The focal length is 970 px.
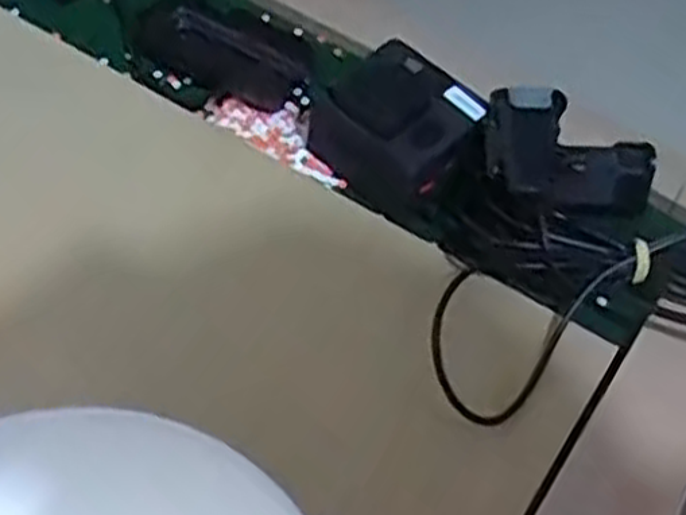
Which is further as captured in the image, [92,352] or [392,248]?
[92,352]

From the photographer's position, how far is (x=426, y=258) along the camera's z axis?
1.677 ft

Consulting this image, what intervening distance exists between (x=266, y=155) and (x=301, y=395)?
0.476ft

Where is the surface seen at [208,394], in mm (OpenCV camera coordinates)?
(-83, 84, 597)

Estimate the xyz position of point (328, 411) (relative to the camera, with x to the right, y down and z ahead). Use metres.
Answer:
(-0.009, 0.092, 0.577)

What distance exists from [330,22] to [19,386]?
11.68 inches

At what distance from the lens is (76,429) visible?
0.29 m

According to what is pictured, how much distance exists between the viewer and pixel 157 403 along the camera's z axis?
0.60 metres

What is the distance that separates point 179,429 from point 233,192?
0.27 meters

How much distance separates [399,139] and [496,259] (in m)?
0.08

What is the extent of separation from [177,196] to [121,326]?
3.62 inches

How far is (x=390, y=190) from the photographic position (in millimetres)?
522

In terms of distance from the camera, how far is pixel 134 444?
29.6 centimetres

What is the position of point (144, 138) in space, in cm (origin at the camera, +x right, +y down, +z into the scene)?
(-11.5, -6.9, 56.8)

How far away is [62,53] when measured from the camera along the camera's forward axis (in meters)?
0.58

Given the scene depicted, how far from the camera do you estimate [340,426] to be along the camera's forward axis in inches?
22.74

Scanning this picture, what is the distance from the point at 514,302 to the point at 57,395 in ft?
0.96

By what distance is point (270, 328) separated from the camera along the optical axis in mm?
572

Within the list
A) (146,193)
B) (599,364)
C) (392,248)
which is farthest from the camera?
(146,193)

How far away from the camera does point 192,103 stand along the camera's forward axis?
1.913 ft

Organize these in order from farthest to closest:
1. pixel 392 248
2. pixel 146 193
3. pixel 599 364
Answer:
pixel 146 193
pixel 392 248
pixel 599 364

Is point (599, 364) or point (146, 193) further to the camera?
point (146, 193)

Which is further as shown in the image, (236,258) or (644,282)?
(236,258)
